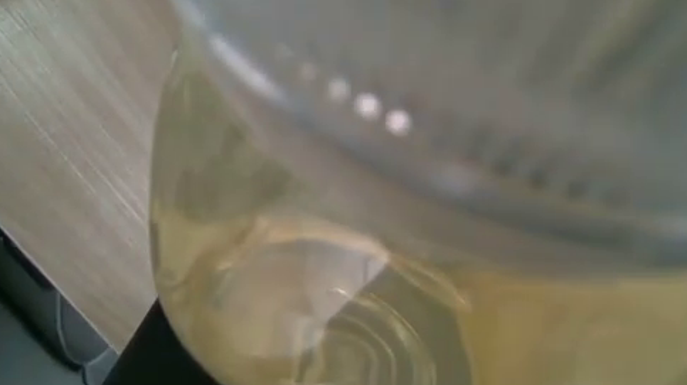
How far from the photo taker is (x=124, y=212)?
14.40 inches

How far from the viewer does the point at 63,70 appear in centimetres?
36.3

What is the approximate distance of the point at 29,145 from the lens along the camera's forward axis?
340 mm

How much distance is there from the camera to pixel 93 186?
0.357 metres

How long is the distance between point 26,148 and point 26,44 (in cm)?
8.2

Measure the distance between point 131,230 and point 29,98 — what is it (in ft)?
0.405

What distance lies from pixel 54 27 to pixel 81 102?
64 mm

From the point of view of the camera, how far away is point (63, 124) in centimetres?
35.5

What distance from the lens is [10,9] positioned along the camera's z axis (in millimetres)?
353

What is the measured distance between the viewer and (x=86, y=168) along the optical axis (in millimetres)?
357

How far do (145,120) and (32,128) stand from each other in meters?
0.082

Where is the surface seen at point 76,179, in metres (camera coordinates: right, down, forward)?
(-0.204, -0.010, 0.351)

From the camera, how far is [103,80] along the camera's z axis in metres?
0.378

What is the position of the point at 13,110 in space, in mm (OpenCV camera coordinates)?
(-243, -61, 339)

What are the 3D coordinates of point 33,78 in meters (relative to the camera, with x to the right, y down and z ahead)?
(-0.235, -0.086, 0.350)

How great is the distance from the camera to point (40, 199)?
1.100 ft
